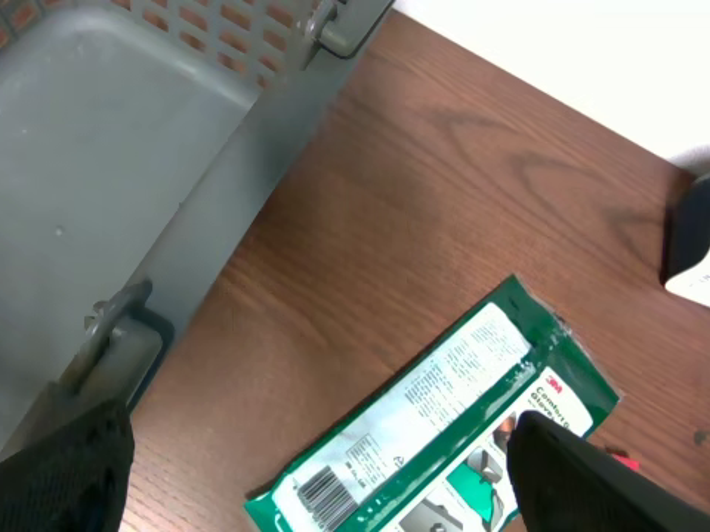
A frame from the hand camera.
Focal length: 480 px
The spot at pixel (589, 157) sits 51.9 cm from the camera.
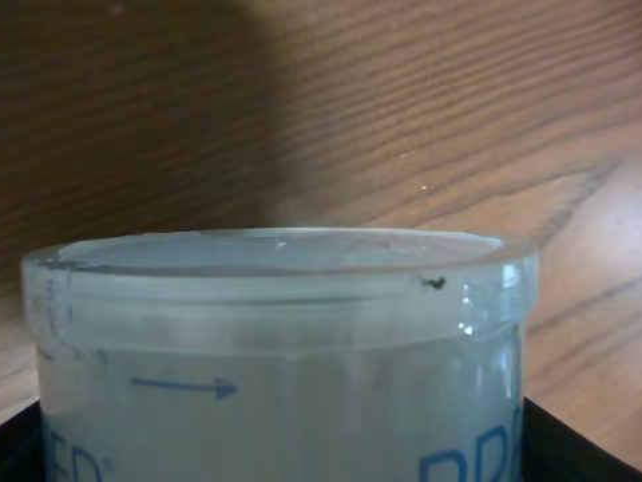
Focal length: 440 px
The spot at pixel (586, 245) sits 20.6 cm from the camera.
